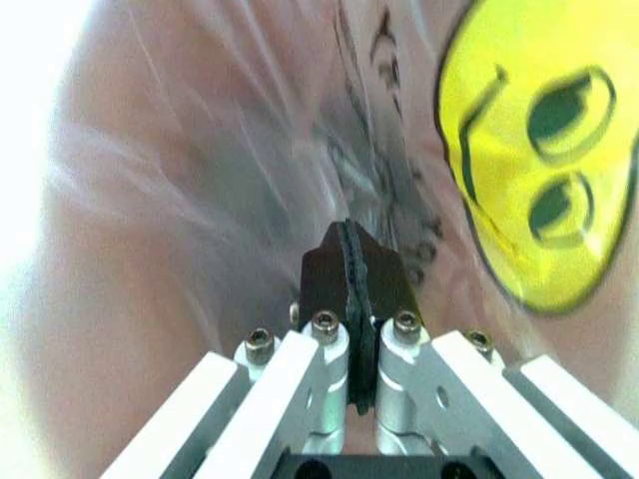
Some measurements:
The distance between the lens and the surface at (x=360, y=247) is 12.1 centimetres.
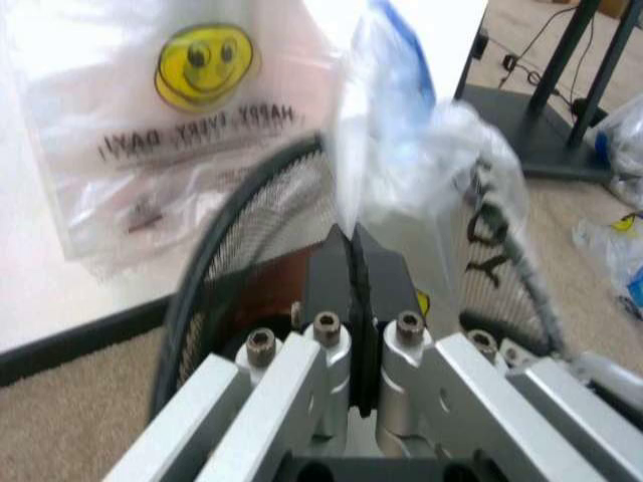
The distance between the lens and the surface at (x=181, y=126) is 35.6 centimetres.
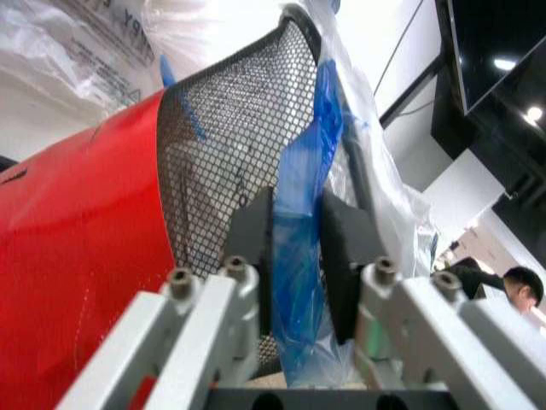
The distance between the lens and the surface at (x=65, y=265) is 17.4 centimetres.
